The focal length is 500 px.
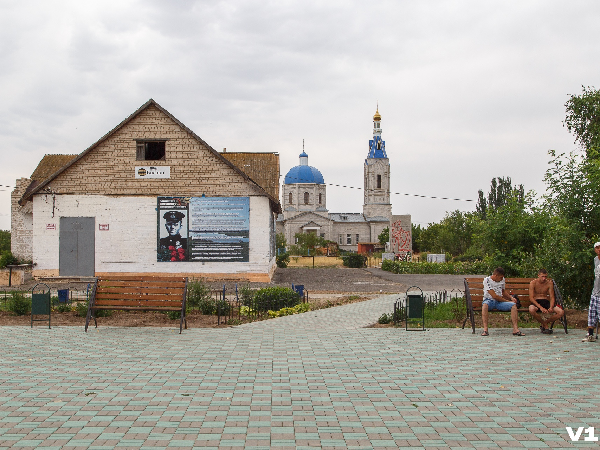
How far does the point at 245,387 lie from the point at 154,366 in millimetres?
1588

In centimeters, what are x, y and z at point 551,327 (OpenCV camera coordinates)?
(461, 187, 897)

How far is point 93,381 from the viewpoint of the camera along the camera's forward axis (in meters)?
5.84

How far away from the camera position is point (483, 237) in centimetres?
1321

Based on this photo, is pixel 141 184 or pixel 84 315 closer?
pixel 84 315

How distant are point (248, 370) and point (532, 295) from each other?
5616mm

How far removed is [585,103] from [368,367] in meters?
27.8

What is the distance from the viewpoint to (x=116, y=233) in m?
21.5

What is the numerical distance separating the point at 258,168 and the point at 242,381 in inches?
870

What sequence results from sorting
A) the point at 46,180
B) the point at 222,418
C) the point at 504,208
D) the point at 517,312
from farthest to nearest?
the point at 46,180 → the point at 504,208 → the point at 517,312 → the point at 222,418

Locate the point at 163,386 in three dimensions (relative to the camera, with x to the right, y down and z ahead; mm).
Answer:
(-1527, 1811, 5632)

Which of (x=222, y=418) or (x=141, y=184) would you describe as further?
(x=141, y=184)

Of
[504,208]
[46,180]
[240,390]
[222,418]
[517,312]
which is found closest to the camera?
[222,418]

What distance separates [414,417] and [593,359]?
3.75 meters

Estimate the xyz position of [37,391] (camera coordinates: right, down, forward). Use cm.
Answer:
(-283, 180, 544)

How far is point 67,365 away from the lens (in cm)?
658

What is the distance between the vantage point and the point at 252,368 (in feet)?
21.0

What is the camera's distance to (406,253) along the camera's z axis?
121 ft

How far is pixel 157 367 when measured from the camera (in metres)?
6.45

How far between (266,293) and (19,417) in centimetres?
783

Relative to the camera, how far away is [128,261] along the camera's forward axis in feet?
70.3

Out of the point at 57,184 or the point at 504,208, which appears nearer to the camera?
the point at 504,208

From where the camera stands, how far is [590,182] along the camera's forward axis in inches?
411
